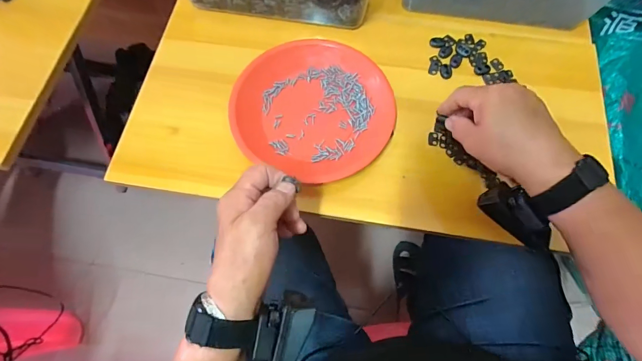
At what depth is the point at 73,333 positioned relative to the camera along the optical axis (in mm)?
783

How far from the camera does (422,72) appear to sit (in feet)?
1.48

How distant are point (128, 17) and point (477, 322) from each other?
90.7cm

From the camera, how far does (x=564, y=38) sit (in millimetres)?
471

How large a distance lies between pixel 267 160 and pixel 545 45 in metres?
0.42

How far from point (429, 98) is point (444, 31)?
113 millimetres

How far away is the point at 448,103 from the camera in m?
0.37

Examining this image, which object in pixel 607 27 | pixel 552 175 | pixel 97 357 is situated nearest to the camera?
pixel 552 175

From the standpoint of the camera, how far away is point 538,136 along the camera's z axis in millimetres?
283

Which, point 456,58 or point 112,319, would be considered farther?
point 112,319

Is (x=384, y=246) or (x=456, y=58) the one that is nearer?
(x=456, y=58)

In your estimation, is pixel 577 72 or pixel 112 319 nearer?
pixel 577 72

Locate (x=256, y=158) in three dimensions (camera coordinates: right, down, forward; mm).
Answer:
(-74, -25, 388)

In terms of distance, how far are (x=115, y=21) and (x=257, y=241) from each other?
756mm

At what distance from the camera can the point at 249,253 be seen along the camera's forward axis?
24.9cm

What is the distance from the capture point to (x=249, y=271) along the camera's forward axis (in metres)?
0.25

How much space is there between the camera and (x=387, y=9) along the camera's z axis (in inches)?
18.92

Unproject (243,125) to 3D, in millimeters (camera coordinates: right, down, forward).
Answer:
(-92, -65, 402)

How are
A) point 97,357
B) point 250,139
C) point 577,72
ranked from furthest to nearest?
point 97,357 > point 577,72 > point 250,139

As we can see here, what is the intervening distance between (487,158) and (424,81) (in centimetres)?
17.2

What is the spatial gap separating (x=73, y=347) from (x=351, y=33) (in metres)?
0.90

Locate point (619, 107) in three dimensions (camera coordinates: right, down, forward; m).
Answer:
(0.555, -0.135, 0.628)

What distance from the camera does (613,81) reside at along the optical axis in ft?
2.09
